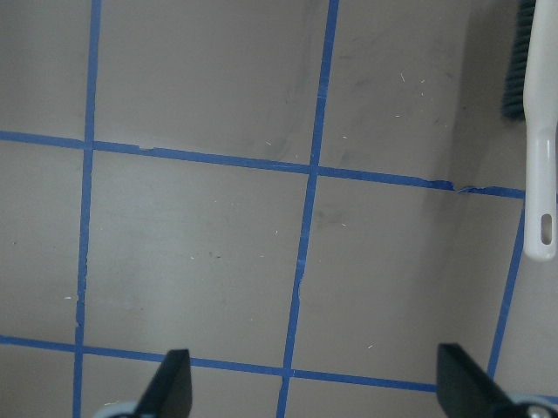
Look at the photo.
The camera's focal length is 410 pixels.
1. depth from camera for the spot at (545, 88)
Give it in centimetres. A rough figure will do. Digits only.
37
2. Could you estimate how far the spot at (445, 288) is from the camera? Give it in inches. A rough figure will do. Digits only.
18
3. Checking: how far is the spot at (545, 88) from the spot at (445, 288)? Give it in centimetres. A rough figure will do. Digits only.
23
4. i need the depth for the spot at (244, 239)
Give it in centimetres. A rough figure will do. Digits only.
45
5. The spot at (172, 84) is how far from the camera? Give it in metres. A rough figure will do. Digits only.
0.42
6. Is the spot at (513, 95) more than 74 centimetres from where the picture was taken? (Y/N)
N
